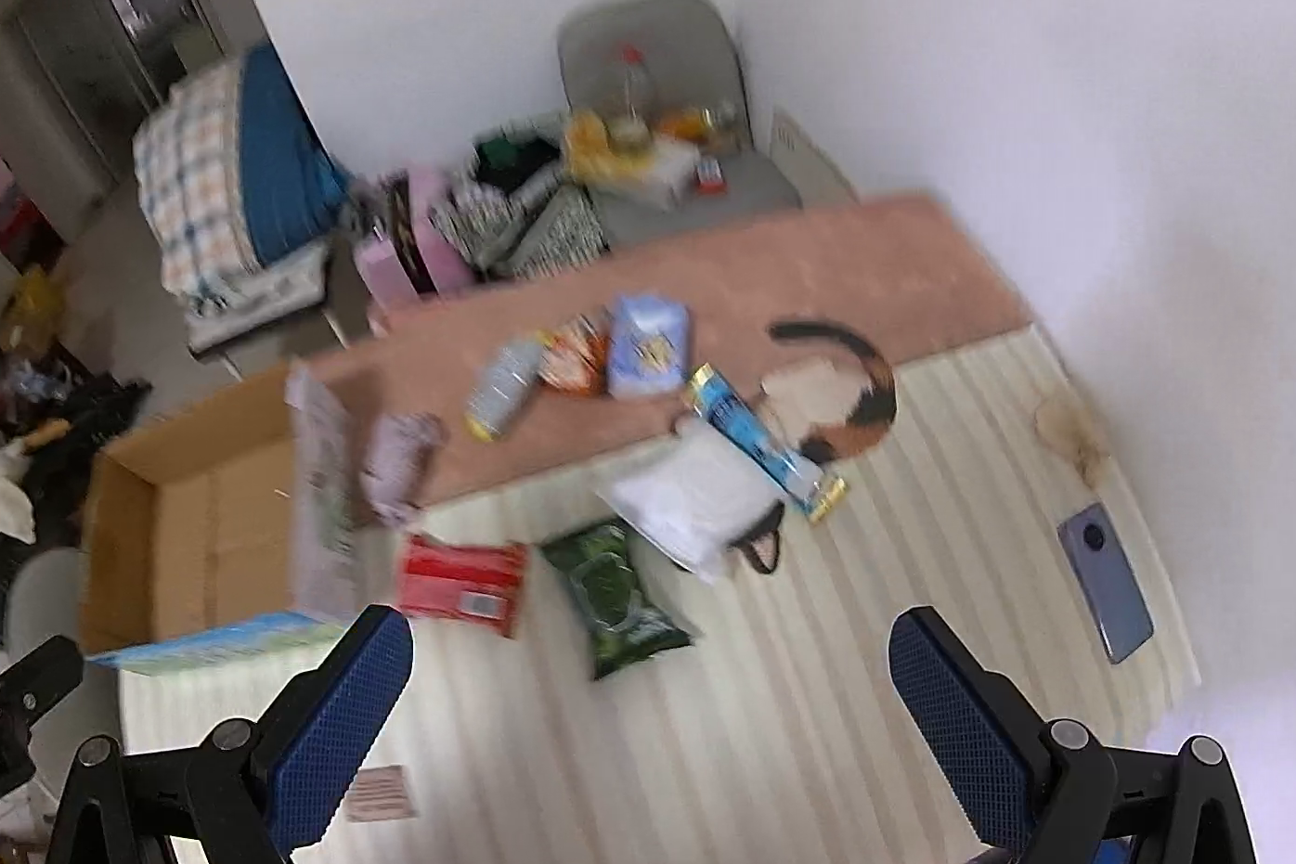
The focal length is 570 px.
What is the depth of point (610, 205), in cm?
108.9
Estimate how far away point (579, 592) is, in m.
0.447
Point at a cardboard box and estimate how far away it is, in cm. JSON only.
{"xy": [192, 496], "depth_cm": 52.5}
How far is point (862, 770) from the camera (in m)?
0.388
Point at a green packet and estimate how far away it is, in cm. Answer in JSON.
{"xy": [626, 626], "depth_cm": 42.4}
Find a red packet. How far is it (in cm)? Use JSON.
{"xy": [471, 585], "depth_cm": 45.7}
